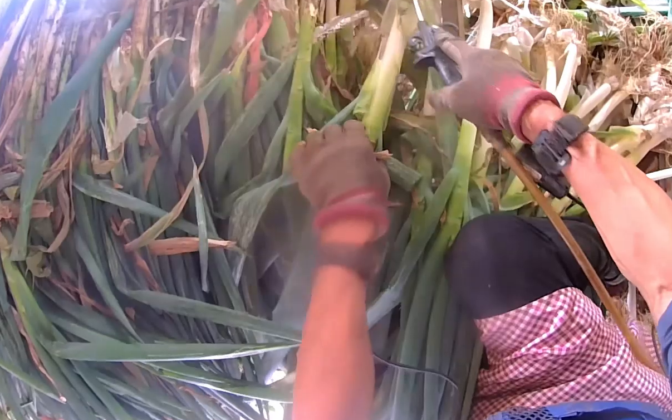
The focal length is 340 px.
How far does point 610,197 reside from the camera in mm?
210

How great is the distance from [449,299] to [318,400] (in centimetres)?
21.5

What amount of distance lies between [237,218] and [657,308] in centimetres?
45.4

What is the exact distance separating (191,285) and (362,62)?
44.6cm

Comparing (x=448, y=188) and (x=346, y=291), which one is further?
(x=448, y=188)

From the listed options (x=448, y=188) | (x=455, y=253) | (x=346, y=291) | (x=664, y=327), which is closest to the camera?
(x=664, y=327)

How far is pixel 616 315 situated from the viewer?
270 millimetres

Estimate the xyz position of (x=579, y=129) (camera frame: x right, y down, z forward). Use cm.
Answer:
(19.9, -6.6, 22.4)

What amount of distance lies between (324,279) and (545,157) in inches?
8.97

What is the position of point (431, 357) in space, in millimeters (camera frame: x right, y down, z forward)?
(113, 185, 383)

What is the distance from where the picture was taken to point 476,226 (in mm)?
344

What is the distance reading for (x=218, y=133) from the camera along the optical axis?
0.453m

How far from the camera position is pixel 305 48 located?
0.410m

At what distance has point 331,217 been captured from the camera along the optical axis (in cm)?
33.7

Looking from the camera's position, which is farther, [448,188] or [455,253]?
[448,188]

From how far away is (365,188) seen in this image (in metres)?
0.334

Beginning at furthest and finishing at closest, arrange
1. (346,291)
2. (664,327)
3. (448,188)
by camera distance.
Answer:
(448,188), (346,291), (664,327)

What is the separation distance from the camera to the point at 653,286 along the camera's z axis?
184mm

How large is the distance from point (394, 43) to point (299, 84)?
15.2 centimetres

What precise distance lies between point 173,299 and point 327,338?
205 millimetres

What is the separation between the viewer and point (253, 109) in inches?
16.31

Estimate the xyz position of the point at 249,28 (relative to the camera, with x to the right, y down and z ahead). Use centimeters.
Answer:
(-12.6, -24.4, 40.8)
